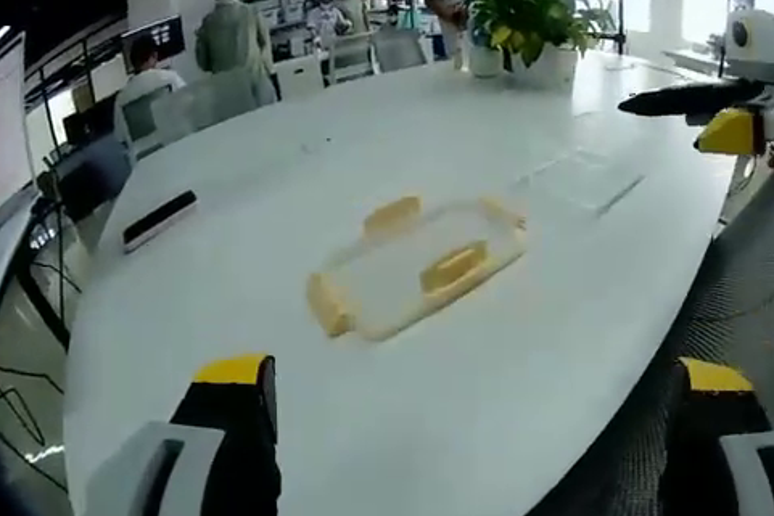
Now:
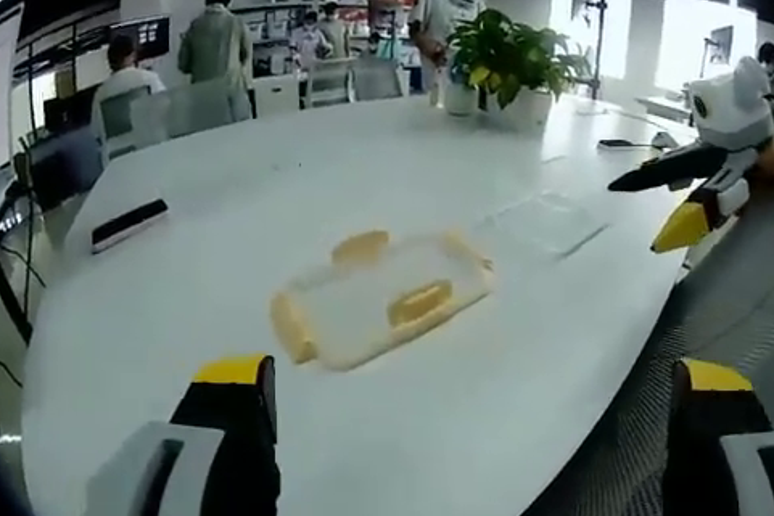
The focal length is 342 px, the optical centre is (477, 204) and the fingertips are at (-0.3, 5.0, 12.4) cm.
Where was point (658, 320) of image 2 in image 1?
[697, 275]
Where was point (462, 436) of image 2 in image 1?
[498, 403]
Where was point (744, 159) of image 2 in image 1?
out of view
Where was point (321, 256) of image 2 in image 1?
[353, 230]
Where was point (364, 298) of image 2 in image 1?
[397, 267]
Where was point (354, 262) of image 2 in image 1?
[387, 233]
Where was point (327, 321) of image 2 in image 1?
[361, 293]
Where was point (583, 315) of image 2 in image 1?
[621, 272]
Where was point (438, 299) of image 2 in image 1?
[472, 262]
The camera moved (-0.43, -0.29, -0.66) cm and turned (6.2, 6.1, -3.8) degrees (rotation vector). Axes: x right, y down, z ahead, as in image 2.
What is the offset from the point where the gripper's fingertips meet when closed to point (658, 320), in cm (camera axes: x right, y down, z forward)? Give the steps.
In image 1: (697, 275)
Lens distortion: too large to triangulate
Depth ≈ 28.4 cm
Right of the camera ≈ 17.6 cm
Down from the camera ≈ 11.3 cm
From the fingertips = (right, down, depth) − fingertips = (17.6, 11.3, 28.4) − (-0.3, 5.0, 12.4) = (17.9, 6.3, 16.0) cm
Would the fingertips close on that exact spot? no
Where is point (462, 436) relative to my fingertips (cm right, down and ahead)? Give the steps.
In image 1: (498, 403)
Lens distortion: too large to triangulate
Depth ≈ 17.4 cm
Right of the camera ≈ -0.9 cm
Down from the camera ≈ 14.2 cm
From the fingertips = (right, down, depth) − fingertips = (-0.9, 14.2, 17.4) − (-0.3, 5.0, 12.4) = (-0.6, 9.2, 5.0) cm
Would the fingertips close on that exact spot? no
